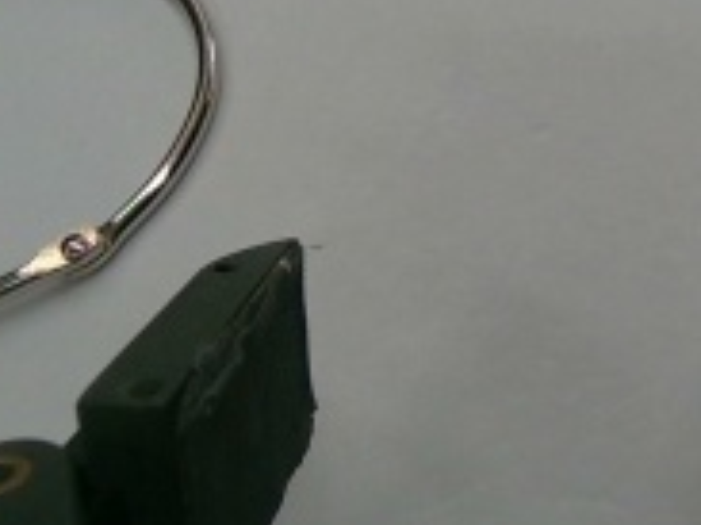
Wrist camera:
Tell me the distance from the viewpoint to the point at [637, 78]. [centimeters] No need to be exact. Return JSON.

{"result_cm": 14}

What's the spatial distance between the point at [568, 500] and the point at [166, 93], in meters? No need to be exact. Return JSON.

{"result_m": 0.10}

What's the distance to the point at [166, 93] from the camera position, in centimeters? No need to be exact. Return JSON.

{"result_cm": 16}

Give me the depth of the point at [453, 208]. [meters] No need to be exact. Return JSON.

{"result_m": 0.14}

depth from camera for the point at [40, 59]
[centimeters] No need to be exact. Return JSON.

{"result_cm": 17}

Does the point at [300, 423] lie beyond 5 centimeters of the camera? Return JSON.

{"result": true}

